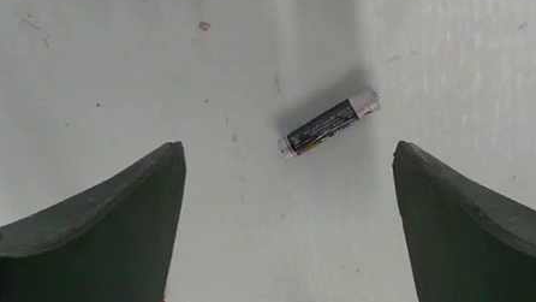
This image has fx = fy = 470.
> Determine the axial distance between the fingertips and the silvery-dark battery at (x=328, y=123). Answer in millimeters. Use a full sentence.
For the fingertips to be even with the silvery-dark battery at (x=328, y=123), the arm must advance 30 mm.
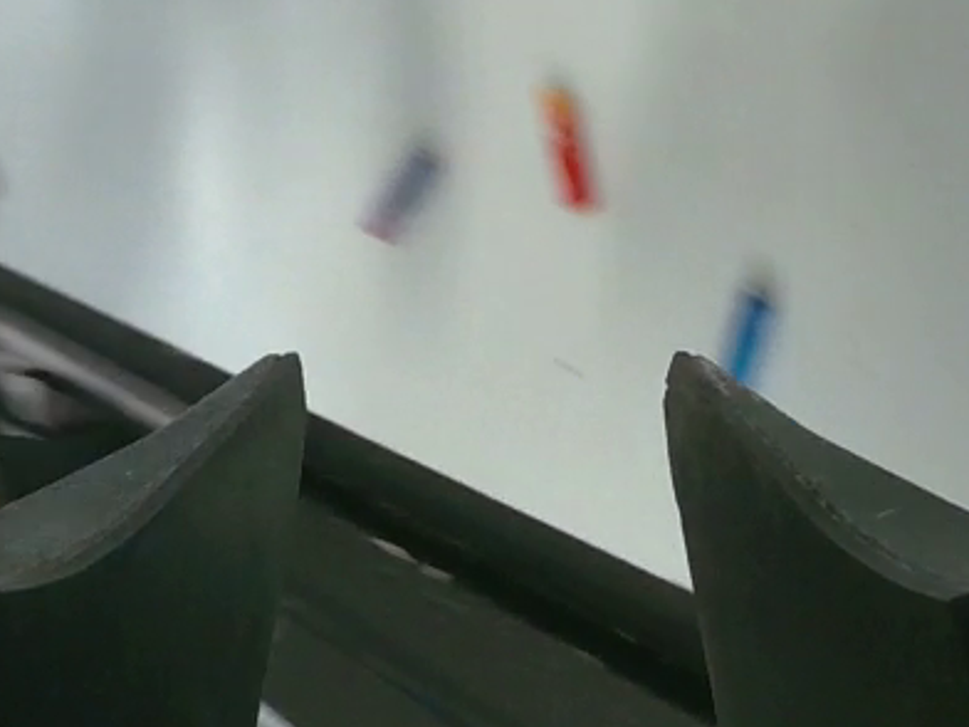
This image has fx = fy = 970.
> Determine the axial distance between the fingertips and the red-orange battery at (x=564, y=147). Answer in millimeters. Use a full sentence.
For the fingertips to be even with the red-orange battery at (x=564, y=147), the arm must advance 169 mm.
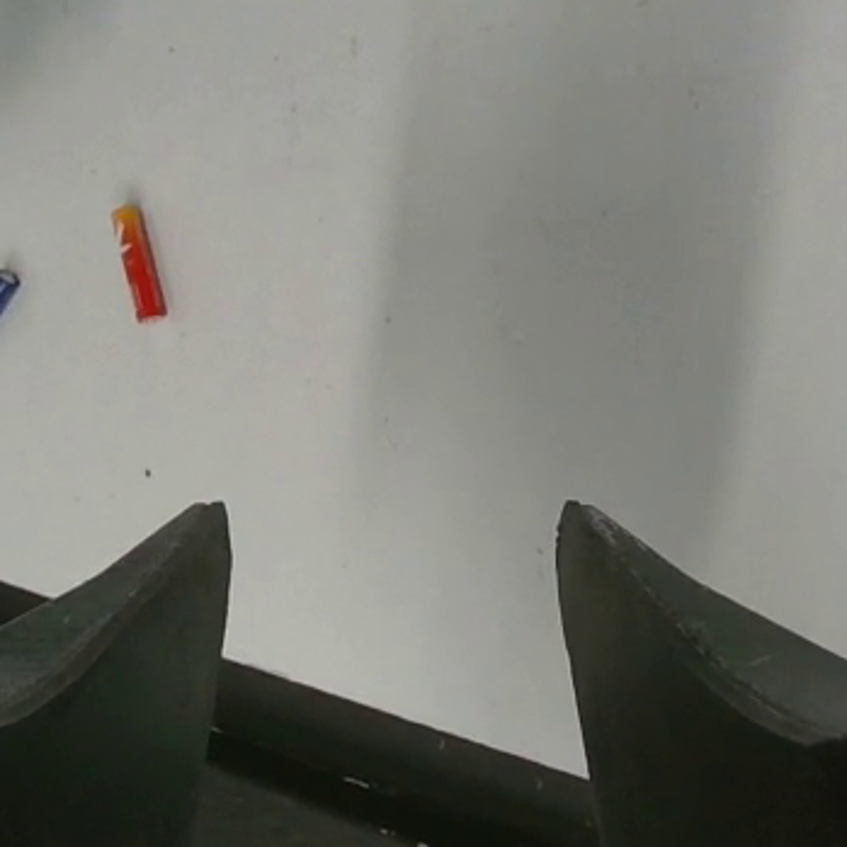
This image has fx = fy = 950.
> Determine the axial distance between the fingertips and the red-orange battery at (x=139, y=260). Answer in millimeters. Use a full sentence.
For the fingertips to be even with the red-orange battery at (x=139, y=260), the arm must advance 185 mm.
